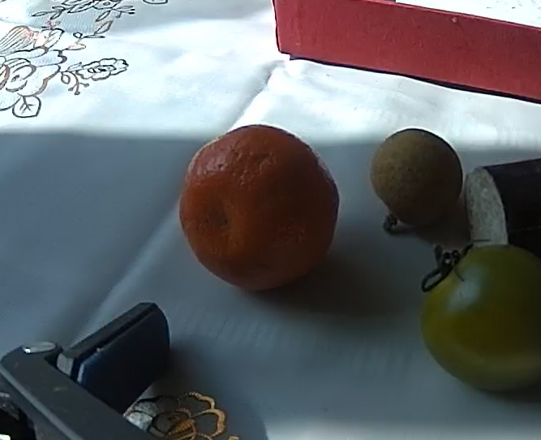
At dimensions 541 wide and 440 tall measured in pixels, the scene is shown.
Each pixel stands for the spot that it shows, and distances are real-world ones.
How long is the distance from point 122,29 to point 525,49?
0.210 m

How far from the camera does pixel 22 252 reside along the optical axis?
19.1 centimetres

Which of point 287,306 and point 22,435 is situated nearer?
point 22,435

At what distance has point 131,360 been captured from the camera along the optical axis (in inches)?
5.19

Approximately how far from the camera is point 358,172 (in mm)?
206

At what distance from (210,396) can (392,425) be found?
1.76 inches

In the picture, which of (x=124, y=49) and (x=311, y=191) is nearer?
(x=311, y=191)

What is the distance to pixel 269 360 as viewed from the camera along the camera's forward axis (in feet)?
0.502

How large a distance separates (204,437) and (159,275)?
5.7 centimetres

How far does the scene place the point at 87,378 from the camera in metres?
0.109

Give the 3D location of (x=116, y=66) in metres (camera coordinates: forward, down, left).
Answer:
(0.281, -0.072, 0.076)

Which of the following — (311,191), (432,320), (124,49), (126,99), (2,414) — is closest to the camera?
(2,414)

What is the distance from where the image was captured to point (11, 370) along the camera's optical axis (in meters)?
0.094

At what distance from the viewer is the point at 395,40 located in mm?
234

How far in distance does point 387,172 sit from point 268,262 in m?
0.047

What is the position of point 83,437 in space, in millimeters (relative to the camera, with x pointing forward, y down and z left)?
(76, 30, 26)

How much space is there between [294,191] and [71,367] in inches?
2.85

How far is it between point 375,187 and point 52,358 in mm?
111

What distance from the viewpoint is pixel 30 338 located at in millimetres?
164

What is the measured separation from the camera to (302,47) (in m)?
0.258

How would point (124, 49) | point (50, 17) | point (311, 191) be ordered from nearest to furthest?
point (311, 191) → point (124, 49) → point (50, 17)

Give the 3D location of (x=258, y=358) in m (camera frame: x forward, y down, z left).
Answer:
(0.154, 0.036, 0.004)

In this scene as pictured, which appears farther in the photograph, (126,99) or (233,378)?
(126,99)
